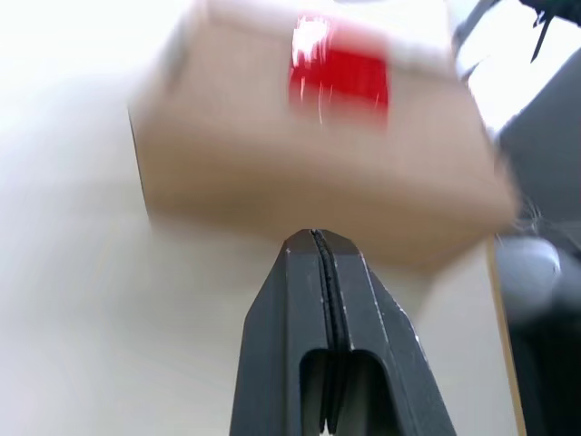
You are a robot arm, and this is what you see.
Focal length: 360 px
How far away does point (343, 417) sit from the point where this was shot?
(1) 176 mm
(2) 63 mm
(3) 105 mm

2

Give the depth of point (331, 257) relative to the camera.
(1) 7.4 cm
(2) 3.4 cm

1

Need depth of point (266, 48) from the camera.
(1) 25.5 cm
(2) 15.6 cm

2

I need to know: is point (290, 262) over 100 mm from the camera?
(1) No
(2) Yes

1

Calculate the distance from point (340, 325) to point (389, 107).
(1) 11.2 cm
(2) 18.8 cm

1

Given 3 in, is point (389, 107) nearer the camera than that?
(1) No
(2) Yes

1

